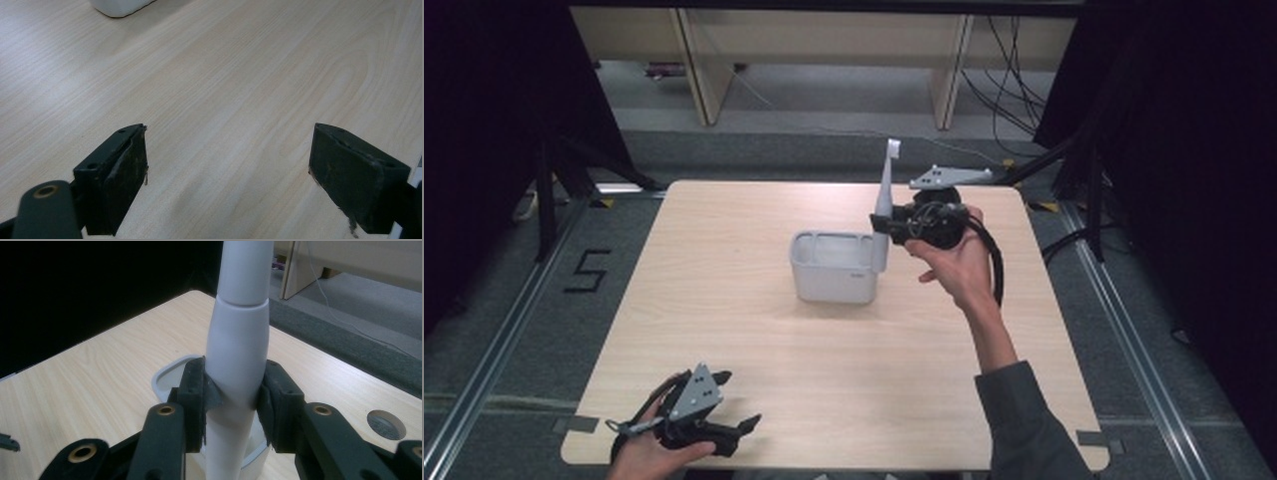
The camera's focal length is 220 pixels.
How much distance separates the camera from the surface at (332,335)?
approx. 147 centimetres
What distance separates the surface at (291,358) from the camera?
approx. 43 centimetres
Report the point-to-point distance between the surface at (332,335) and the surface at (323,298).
approx. 49 centimetres
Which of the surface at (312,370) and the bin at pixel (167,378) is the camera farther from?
the surface at (312,370)
